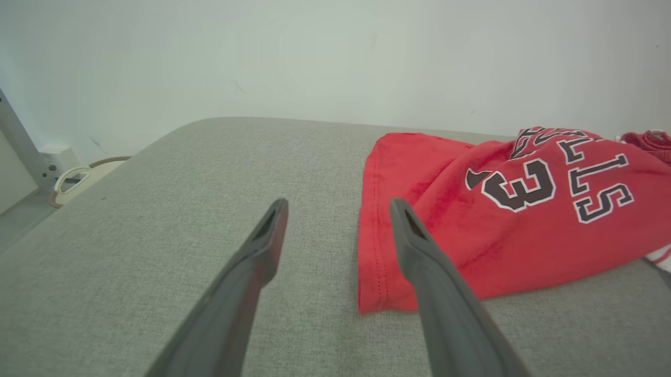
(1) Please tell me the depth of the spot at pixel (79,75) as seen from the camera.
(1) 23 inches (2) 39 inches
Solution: 1
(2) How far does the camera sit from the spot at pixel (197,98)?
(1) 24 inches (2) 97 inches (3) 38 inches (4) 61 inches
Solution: 1
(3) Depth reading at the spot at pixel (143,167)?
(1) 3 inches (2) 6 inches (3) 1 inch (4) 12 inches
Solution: 4
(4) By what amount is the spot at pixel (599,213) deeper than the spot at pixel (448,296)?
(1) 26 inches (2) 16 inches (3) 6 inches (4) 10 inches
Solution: 3
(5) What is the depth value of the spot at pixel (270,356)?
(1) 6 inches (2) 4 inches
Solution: 1
